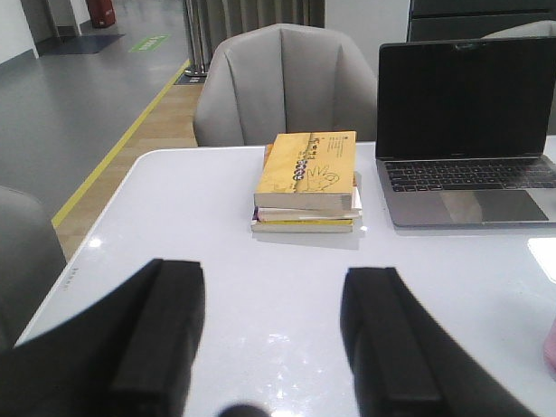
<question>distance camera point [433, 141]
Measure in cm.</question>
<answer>81.4</answer>
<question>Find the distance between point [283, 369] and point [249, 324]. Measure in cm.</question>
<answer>7.5</answer>
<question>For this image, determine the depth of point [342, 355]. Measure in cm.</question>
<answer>49.4</answer>
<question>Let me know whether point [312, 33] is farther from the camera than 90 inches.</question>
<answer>nope</answer>
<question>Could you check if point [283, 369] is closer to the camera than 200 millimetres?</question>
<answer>nope</answer>
